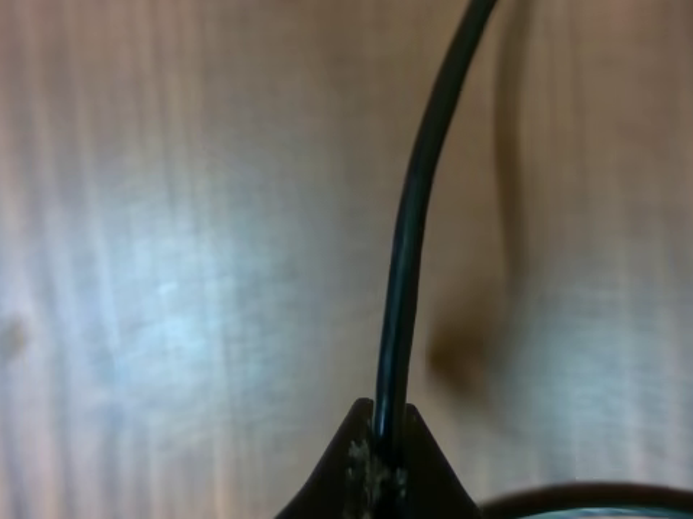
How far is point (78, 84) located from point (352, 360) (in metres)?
0.098

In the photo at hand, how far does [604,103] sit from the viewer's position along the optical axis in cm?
10.2

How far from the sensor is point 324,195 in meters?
0.117

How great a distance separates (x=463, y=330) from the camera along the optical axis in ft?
0.383

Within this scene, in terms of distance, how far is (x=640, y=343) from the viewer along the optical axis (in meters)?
0.110

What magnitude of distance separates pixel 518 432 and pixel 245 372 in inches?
2.92

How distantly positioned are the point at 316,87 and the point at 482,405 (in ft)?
0.295

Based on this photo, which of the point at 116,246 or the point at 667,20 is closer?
the point at 667,20

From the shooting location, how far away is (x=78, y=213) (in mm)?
129

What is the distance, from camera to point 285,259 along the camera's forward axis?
12.2 cm

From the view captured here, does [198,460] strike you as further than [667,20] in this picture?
Yes

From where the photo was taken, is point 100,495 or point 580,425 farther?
point 100,495

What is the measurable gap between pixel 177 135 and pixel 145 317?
4.9 cm

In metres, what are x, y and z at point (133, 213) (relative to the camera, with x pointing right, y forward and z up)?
(-0.054, 0.127, 0.012)

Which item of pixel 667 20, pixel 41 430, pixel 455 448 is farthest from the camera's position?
pixel 41 430

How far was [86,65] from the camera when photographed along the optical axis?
122 mm

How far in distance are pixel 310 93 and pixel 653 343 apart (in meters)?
0.104

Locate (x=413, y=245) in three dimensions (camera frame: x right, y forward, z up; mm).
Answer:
(15, 101, 3)

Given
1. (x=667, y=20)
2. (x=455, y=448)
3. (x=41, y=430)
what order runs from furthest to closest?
1. (x=41, y=430)
2. (x=455, y=448)
3. (x=667, y=20)

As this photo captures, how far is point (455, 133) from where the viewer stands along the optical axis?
4.31 inches

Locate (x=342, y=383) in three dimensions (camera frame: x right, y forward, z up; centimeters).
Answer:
(-0.1, 12.5, -3.3)

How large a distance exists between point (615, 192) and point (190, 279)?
4.26 inches

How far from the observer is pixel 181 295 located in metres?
0.128
